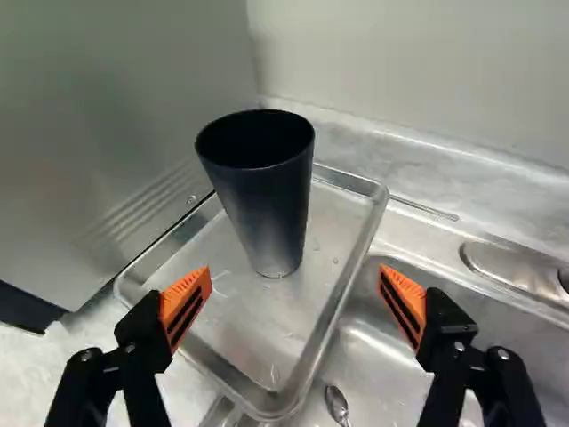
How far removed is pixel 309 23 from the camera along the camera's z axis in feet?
0.919

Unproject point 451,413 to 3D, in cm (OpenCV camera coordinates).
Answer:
(6.0, 7.1, 7.8)

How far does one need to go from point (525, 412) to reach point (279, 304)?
7.77 inches

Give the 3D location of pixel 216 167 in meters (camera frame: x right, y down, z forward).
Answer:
(-0.051, -0.038, 0.140)

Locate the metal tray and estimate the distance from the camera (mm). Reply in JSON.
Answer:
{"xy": [346, 296], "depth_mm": 221}

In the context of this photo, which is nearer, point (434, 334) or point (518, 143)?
point (434, 334)

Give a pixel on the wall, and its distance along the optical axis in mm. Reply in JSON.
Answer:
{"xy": [417, 72], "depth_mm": 261}

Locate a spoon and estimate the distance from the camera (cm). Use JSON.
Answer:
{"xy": [336, 403], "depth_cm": 34.4}

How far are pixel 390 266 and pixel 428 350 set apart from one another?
0.186 metres

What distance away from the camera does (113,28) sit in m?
0.154

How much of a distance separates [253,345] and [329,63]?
380 mm

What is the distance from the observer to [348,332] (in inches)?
15.65

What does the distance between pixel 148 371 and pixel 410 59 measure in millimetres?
380

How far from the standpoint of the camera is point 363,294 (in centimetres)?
33.3

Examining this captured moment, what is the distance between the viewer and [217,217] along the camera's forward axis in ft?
1.043

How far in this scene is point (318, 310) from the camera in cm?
23.5

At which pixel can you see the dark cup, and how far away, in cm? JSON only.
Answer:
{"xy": [260, 201], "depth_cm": 15.7}

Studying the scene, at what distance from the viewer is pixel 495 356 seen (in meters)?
0.098

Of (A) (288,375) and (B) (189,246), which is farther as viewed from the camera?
(B) (189,246)

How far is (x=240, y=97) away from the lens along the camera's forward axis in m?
0.300
